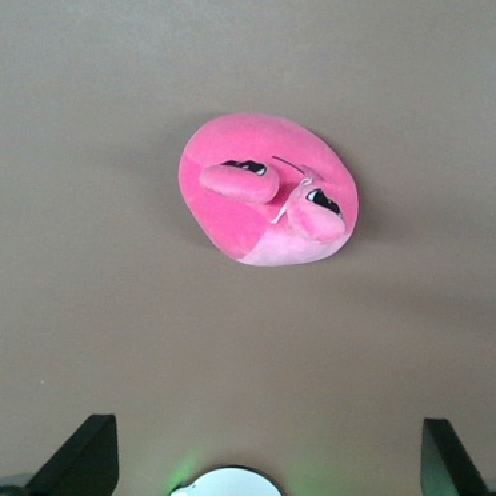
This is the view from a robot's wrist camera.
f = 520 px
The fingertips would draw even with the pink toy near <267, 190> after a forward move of 0.26 meters.
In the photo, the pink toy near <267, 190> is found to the left of the gripper.
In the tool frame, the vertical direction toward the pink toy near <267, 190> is up.
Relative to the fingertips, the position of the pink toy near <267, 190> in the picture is higher.
